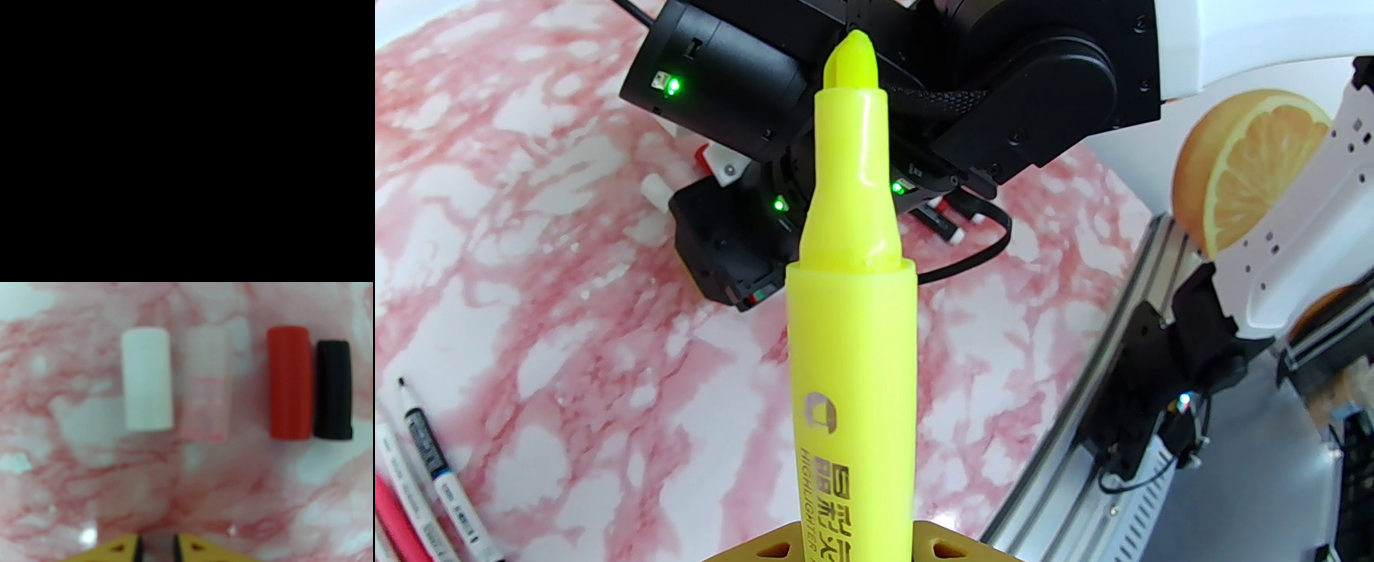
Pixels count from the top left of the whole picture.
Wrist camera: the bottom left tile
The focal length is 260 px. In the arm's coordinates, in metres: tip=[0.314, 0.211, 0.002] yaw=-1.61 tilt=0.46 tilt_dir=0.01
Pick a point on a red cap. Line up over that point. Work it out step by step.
Red cap: pixel (289, 381)
Going straight down, the gripper lands at: (164, 544)
Offset right in the image ≈ 0.042 m
Offset up in the image ≈ 0.062 m
Image right, in the arm's axes = (cos(yaw), sin(yaw)) = (cos(-1.61), sin(-1.61)) = (-0.039, -0.999)
Image up, in the arm's axes = (-sin(yaw), cos(yaw)) = (0.999, -0.039)
Move = offset right × image right + offset up × image up = 0.042 × (-0.039, -0.999) + 0.062 × (0.999, -0.039) = (0.060, -0.044) m
Target = tip + move = (0.314, 0.211) + (0.060, -0.044) = (0.374, 0.167) m
Distance to move = √(0.060² + (-0.044)²) = 0.074 m
Lined up to begin with (within 0.02 m)? 0.074 ≥ 0.02, so no
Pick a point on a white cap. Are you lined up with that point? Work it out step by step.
White cap: pixel (147, 379)
Going straight down, the gripper lands at: (164, 544)
Offset right in the image ≈ -0.004 m
Offset up in the image ≈ 0.062 m
Image right, in the arm's axes = (cos(yaw), sin(yaw)) = (cos(-1.61), sin(-1.61)) = (-0.039, -0.999)
Image up, in the arm's axes = (-sin(yaw), cos(yaw)) = (0.999, -0.039)
Move = offset right × image right + offset up × image up = -0.004 × (-0.039, -0.999) + 0.062 × (0.999, -0.039) = (0.062, 0.002) m
Target = tip + move = (0.314, 0.211) + (0.062, 0.002) = (0.376, 0.213) m
Distance to move = √(0.062² + 0.002²) = 0.062 m
Lined up (within 0.02 m)? 0.062 ≥ 0.02, so no
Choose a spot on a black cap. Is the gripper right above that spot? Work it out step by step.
Black cap: pixel (333, 389)
Going straight down, the gripper lands at: (164, 544)
Offset right in the image ≈ 0.062 m
Offset up in the image ≈ 0.059 m
Image right, in the arm's axes = (cos(yaw), sin(yaw)) = (cos(-1.61), sin(-1.61)) = (-0.039, -0.999)
Image up, in the arm's axes = (-sin(yaw), cos(yaw)) = (0.999, -0.039)
Move = offset right × image right + offset up × image up = 0.062 × (-0.039, -0.999) + 0.059 × (0.999, -0.039) = (0.057, -0.064) m
Target = tip + move = (0.314, 0.211) + (0.057, -0.064) = (0.371, 0.147) m
Distance to move = √(0.057² + (-0.064)²) = 0.086 m
Lined up (within 0.02 m)? 0.086 ≥ 0.02, so no
